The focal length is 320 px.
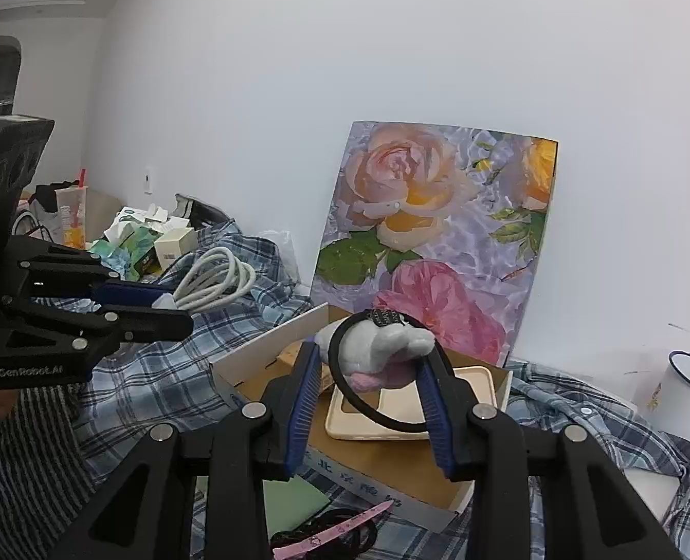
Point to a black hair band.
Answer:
(392, 422)

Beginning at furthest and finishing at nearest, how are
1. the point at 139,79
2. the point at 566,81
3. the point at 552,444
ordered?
1. the point at 139,79
2. the point at 566,81
3. the point at 552,444

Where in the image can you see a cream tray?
(468, 379)

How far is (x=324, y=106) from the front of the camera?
18.77 inches

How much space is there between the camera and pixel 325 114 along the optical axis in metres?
0.480

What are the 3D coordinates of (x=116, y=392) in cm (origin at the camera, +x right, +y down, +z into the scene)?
(-23.8, 11.8, 25.1)

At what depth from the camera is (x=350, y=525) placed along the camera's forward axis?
0.152 metres

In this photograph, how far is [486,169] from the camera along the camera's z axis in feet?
1.096

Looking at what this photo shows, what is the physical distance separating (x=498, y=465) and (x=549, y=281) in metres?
0.381

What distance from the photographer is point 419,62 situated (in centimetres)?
37.1

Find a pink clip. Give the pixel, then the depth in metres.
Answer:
[334, 528], 0.148 metres

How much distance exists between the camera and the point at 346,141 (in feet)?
1.540

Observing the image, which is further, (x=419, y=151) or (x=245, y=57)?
(x=245, y=57)

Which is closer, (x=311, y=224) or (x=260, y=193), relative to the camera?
(x=311, y=224)

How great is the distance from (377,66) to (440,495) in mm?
542

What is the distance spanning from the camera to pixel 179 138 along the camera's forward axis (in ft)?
2.479

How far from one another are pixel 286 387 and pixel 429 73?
0.449 m

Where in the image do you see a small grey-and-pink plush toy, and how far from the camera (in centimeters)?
(380, 346), 10.0 centimeters

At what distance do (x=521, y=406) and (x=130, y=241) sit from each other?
0.601 m

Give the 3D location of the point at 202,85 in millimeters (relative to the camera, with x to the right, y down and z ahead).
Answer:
(-385, -504, 656)

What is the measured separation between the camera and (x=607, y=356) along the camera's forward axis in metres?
0.318
